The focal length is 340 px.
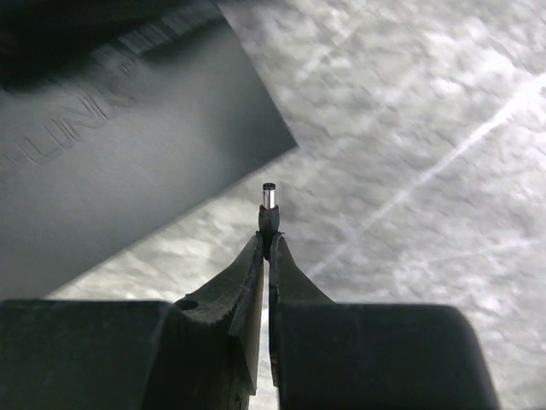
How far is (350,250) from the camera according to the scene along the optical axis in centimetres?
17.1

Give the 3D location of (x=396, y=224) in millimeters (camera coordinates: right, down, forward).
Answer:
(58, 10, 167)

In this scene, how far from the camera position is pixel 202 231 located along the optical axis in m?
0.161

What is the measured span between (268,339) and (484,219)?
163 millimetres

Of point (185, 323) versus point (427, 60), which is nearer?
point (185, 323)

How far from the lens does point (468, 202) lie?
0.542 ft

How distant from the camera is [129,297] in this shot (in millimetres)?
172

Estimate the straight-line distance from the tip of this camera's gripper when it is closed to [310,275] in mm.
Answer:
39

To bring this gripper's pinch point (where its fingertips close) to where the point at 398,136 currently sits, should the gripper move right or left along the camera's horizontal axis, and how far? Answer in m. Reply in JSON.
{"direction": "right", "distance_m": 0.059}

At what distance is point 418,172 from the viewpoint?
0.158m

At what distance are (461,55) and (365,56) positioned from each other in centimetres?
4.1

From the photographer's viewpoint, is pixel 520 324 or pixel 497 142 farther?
pixel 520 324

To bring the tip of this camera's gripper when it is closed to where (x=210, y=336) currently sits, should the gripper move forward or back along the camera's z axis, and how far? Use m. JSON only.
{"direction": "back", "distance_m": 0.102}

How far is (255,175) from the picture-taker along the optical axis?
153 millimetres

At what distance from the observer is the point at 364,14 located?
13.2cm

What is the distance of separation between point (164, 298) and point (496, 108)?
0.184 metres

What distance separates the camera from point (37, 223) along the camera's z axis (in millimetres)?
143

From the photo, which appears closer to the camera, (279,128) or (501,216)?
(279,128)

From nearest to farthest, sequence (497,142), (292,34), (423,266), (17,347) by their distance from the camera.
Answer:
(17,347)
(292,34)
(497,142)
(423,266)

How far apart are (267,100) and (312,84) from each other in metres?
0.021

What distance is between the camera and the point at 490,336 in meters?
0.199

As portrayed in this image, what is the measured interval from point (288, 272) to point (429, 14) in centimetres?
11.7

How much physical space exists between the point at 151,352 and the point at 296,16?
0.133 m

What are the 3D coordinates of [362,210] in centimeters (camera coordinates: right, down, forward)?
(4.0, 0.4, 16.3)

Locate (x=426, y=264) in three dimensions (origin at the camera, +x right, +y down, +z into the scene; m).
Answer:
(0.078, 0.032, 0.177)

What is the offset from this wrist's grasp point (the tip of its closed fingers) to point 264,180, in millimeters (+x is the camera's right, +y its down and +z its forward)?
(-2, -29, 5)

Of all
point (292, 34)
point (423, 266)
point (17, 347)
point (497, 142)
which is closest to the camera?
point (17, 347)
